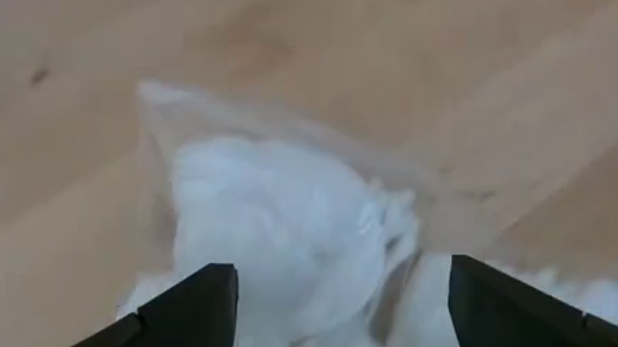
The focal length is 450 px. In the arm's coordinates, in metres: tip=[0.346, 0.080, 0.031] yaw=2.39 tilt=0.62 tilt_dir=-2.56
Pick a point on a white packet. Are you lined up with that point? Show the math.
White packet: pixel (309, 287)
Spot straight below the gripper: (323, 276)
Gap right in the image ≈ -0.004 m
Gap up in the image ≈ -0.003 m
Image right, in the arm's axes = (cos(yaw), sin(yaw)) = (cos(2.39), sin(2.39)) = (-0.731, 0.683)
Image up, in the arm's axes = (-sin(yaw), cos(yaw)) = (-0.683, -0.731)
Move = gap right × image right + gap up × image up = -0.004 × (-0.731, 0.683) + (-0.003) × (-0.683, -0.731) = (0.005, -0.001) m
Target = tip + move = (0.346, 0.080) + (0.005, -0.001) = (0.351, 0.079) m
Length of the move = √(0.005² + (-0.001)²) = 0.005 m
Lined up (within 0.02 m)? 0.005 < 0.02, so yes
